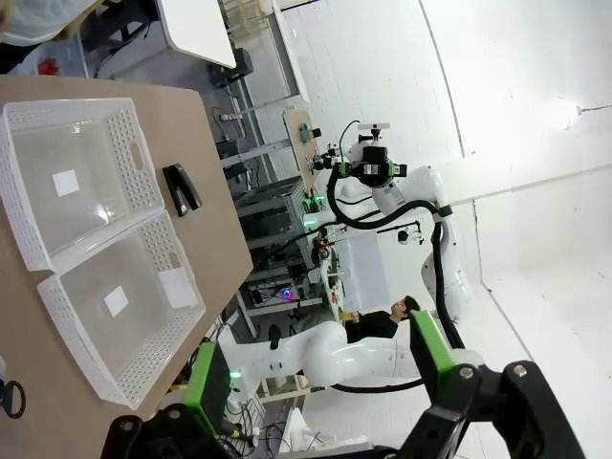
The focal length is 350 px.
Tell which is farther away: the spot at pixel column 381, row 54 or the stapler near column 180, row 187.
the spot at pixel column 381, row 54
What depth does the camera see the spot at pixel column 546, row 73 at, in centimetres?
273.5 cm
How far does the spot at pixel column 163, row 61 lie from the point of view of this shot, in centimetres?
227.5 cm
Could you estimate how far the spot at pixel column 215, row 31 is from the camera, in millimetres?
1166 mm
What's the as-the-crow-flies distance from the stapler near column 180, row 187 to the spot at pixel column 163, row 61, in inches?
83.3 in
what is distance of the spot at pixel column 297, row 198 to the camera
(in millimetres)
2408 mm
